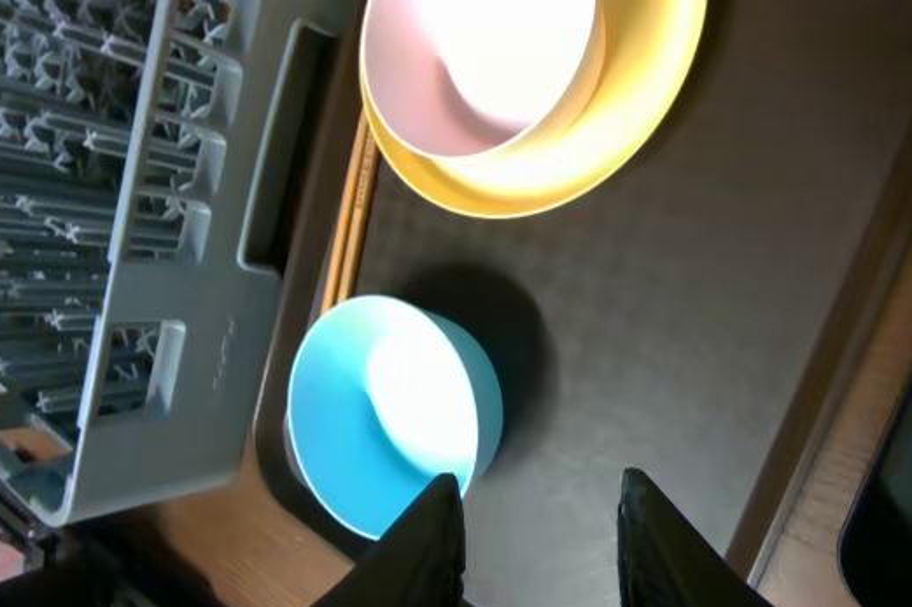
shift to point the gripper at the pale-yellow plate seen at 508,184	12 mm to the left; 11 mm up
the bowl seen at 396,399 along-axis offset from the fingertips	205 mm
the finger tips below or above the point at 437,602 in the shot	above
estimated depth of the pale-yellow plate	286 mm
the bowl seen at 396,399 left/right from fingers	78 mm to the left
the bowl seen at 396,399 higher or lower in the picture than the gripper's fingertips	higher
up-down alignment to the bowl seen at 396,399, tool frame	111 mm down
